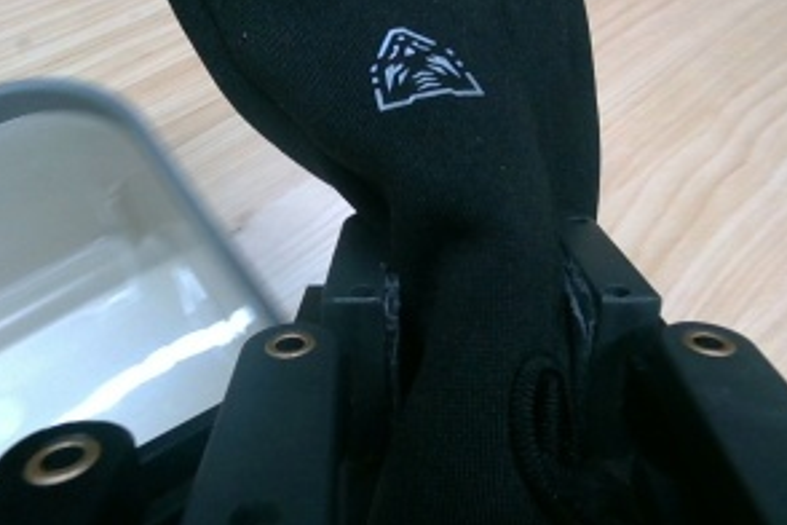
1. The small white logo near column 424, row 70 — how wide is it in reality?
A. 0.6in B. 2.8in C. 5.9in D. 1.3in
A.
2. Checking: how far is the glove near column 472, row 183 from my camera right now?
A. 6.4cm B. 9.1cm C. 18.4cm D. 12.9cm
B.
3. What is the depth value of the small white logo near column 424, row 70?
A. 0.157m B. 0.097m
B.
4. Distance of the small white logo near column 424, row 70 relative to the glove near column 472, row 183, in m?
0.022m
